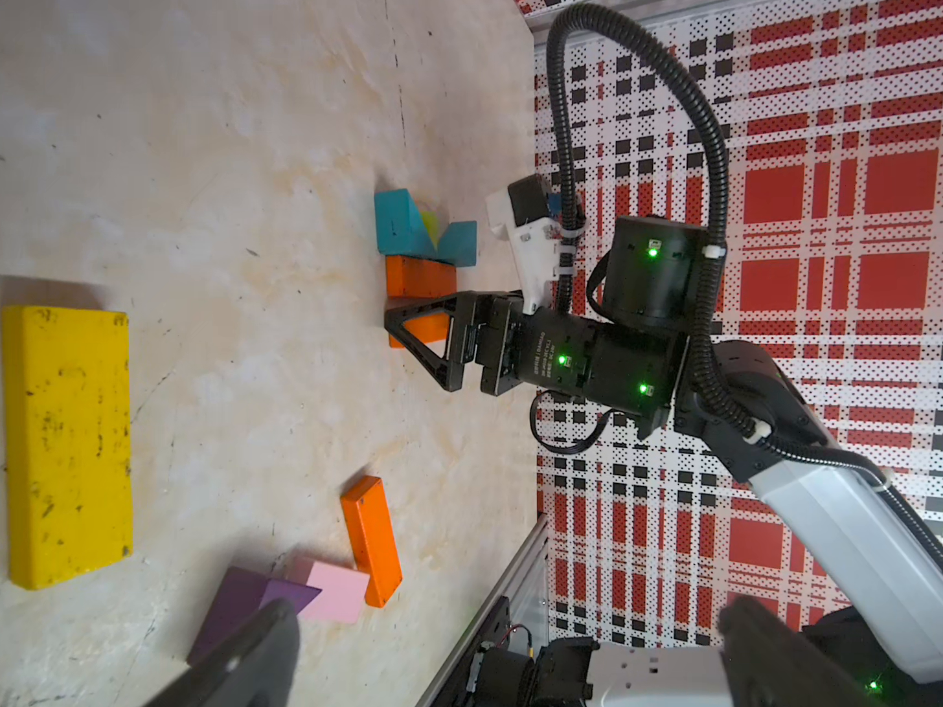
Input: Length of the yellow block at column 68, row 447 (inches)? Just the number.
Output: 3.5
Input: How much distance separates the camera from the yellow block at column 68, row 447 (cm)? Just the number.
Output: 15.0
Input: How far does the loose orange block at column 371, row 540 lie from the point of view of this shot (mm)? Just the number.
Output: 304
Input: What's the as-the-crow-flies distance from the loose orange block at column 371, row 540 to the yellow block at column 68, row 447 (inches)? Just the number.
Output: 7.3
